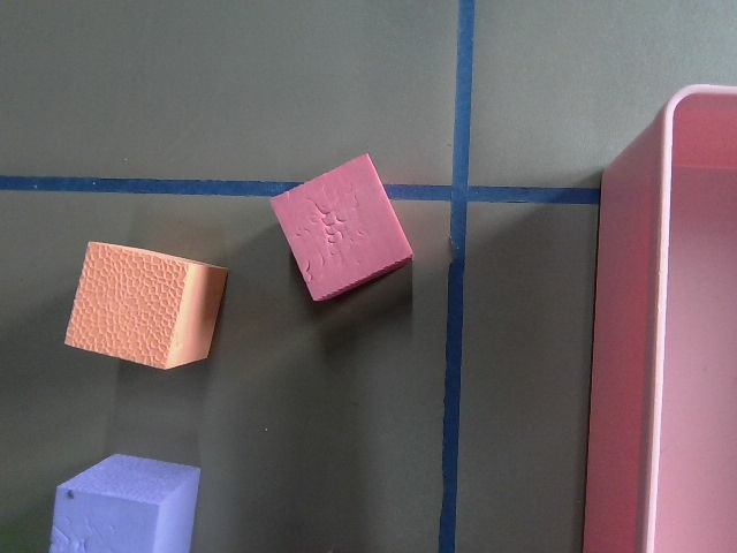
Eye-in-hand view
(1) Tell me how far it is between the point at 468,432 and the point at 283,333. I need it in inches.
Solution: Best guess: 5.3 inches.
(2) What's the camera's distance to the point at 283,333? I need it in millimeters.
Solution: 347 millimeters or so.
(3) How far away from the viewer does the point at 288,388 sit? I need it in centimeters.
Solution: Roughly 34.6 centimeters from the viewpoint.
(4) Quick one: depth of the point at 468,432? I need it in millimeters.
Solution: 336 millimeters, roughly.
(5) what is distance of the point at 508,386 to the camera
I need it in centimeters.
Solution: 33.5 centimeters.
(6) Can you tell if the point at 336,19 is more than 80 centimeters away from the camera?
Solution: no
